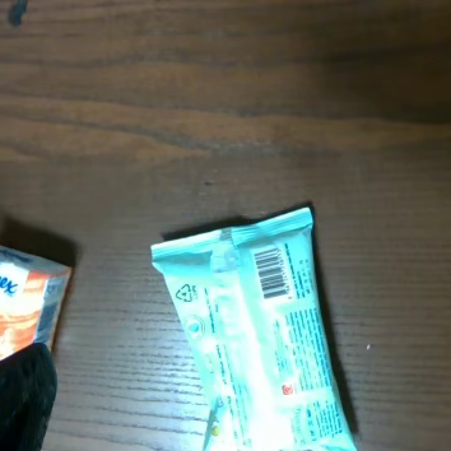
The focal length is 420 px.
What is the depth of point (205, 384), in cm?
21.5
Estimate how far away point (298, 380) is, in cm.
20.3
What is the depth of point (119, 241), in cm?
23.3
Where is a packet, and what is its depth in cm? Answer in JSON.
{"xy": [9, 284], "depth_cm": 21.2}
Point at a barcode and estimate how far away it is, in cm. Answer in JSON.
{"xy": [269, 261], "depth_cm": 20.7}
